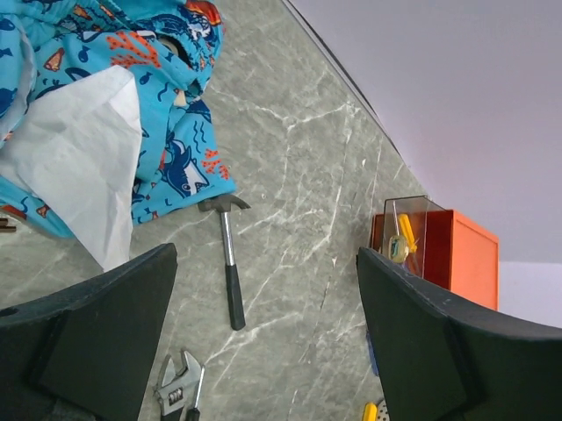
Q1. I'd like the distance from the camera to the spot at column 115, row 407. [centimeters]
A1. 10cm.

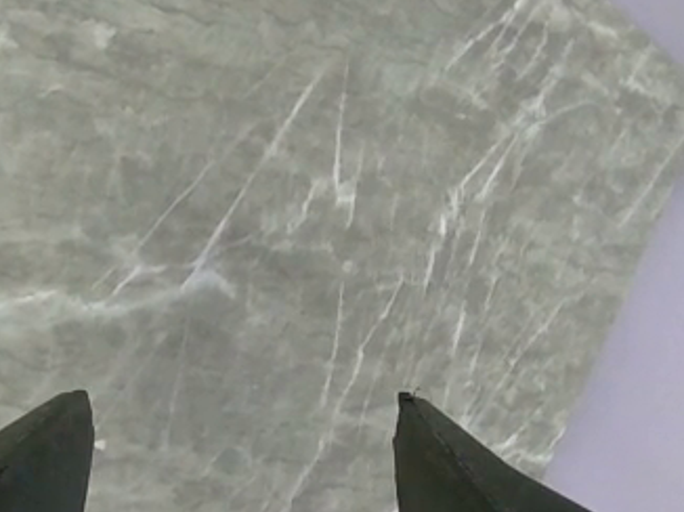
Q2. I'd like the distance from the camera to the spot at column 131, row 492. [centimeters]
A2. 32cm.

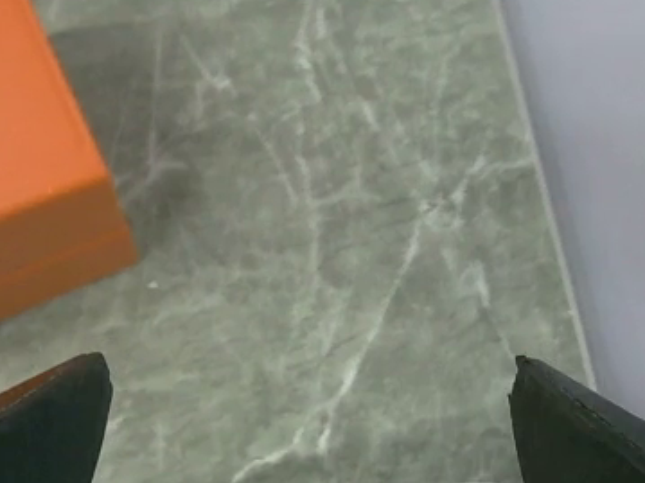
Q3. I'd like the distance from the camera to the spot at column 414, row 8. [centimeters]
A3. 51cm.

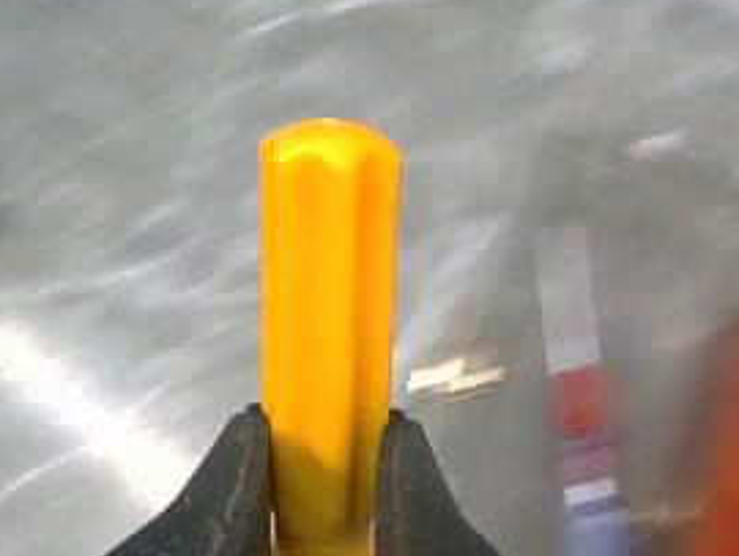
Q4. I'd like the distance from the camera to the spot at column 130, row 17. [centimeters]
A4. 51cm.

